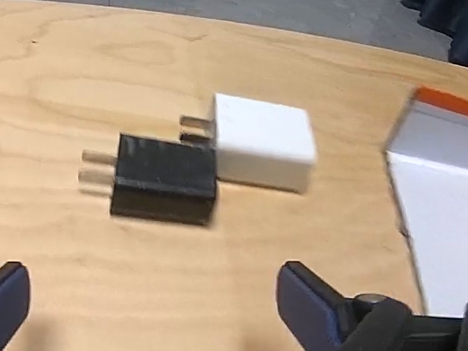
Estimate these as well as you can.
A pointer held at the white charger plug at (265, 142) should indicate the black charger plug at (164, 186). Which way in the image does it aim horizontally, right or left?
left
From the camera's angle, does the white charger plug at (265, 142) head right if it's pushed away from the black charger plug at (164, 186)?
yes
